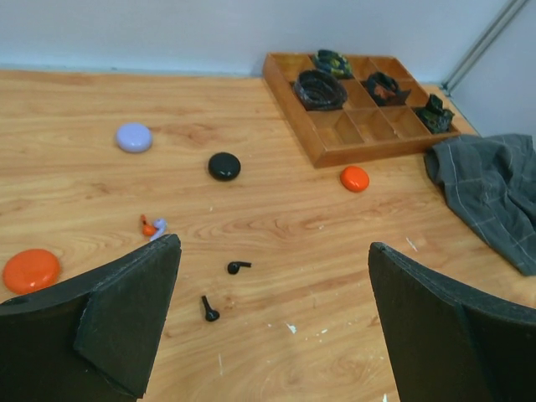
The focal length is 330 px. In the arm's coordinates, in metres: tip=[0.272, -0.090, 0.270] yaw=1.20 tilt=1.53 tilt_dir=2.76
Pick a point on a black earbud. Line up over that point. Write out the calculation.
Black earbud: pixel (233, 267)
Going straight down, the gripper lands at: (210, 363)
Offset right in the picture ≈ 0.014 m
Offset up in the picture ≈ 0.111 m
Picture right, in the arm's axes = (cos(yaw), sin(yaw)) = (cos(1.20), sin(1.20)) = (0.362, 0.932)
Picture up, in the arm's axes = (-sin(yaw), cos(yaw)) = (-0.932, 0.362)
Move = offset right × picture right + offset up × picture up = 0.014 × (0.362, 0.932) + 0.111 × (-0.932, 0.362) = (-0.098, 0.053) m
Goal = tip + move = (0.272, -0.090) + (-0.098, 0.053) = (0.174, -0.037) m
Distance to move = √((-0.098)² + 0.053²) = 0.111 m
Lined up to begin with (within 0.02 m)? 0.111 ≥ 0.02, so no
